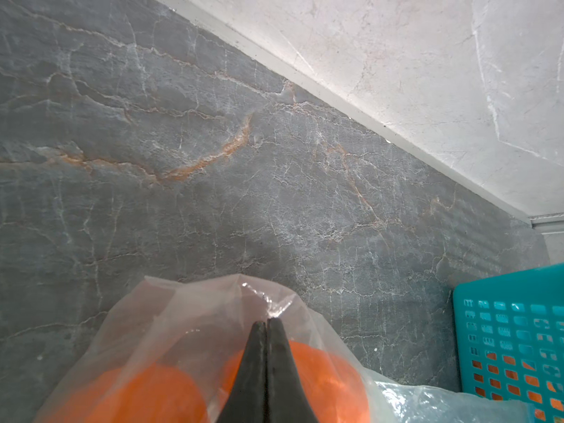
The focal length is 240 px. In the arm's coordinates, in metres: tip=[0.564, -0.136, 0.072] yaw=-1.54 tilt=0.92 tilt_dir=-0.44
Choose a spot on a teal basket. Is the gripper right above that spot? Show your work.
Teal basket: pixel (529, 316)
Spot straight below the gripper: (220, 320)
Offset right in the picture ≈ 0.260 m
Offset up in the picture ≈ -0.007 m
Picture right, in the arm's axes = (cos(yaw), sin(yaw)) = (cos(-1.54), sin(-1.54)) = (0.031, -1.000)
Picture up, in the arm's axes = (-sin(yaw), cos(yaw)) = (1.000, 0.031)
Move = offset right × picture right + offset up × picture up = 0.260 × (0.031, -1.000) + (-0.007) × (1.000, 0.031) = (0.001, -0.260) m
Goal = tip + move = (0.564, -0.136) + (0.001, -0.260) = (0.565, -0.396) m
Length of the move = √(0.001² + (-0.260)²) = 0.260 m
Lined up (within 0.02 m)? 0.260 ≥ 0.02, so no
